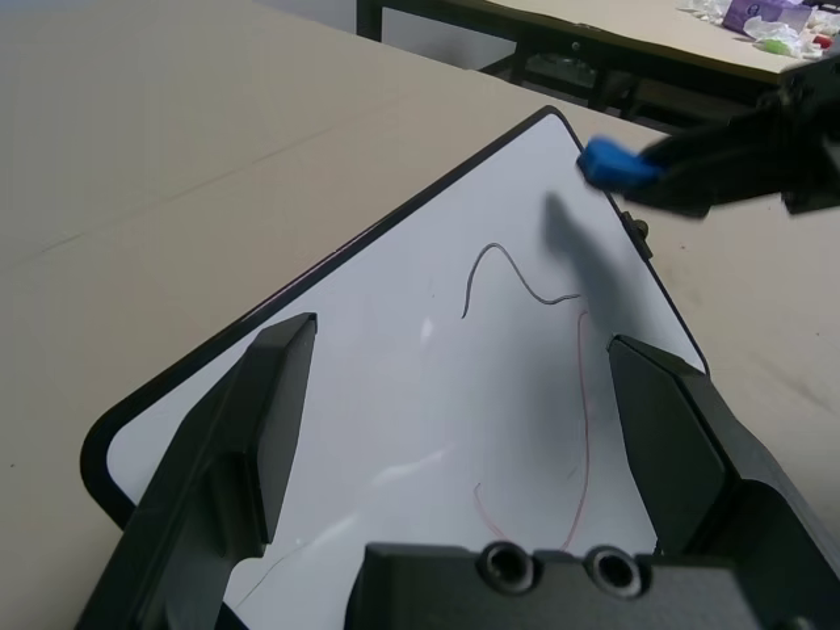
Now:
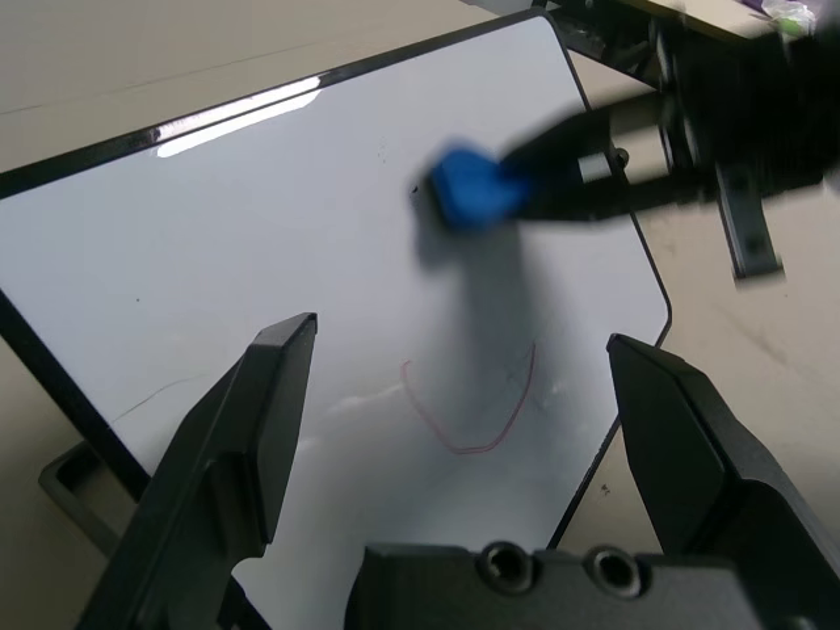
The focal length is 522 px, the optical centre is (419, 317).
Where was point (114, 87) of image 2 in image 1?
[146, 206]
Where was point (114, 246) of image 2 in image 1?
hidden
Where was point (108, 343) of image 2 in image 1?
hidden
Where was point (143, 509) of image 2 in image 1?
on the gripper
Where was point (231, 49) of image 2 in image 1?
[249, 151]
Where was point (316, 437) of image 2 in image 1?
hidden
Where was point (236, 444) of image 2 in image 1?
on the gripper
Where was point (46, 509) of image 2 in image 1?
out of view
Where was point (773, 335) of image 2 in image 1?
[812, 378]
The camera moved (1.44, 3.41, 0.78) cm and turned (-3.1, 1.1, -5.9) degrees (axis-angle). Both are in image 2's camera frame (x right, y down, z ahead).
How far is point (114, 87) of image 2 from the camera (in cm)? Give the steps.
In image 1: (146, 206)
Lens distortion: small
Without the rotation = (146, 206) rotated by (3.1, -1.1, 5.9) degrees = (144, 146)
Shift in y = 146 − 87 = 59 px
Pixels from centre = 146 − 317 = -171 px
Depth = (focal length × move down − pixels from centre × move ahead) / shift = (522 × 3.41 − (-171) × 0.78) / 59 = (1780.02 − (-133.38)) / 59 = 1913.4 / 59 = 32.4 cm
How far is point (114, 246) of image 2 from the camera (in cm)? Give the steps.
In image 1: hidden, so can't triangulate
Estimated depth ≈ 11.4 cm
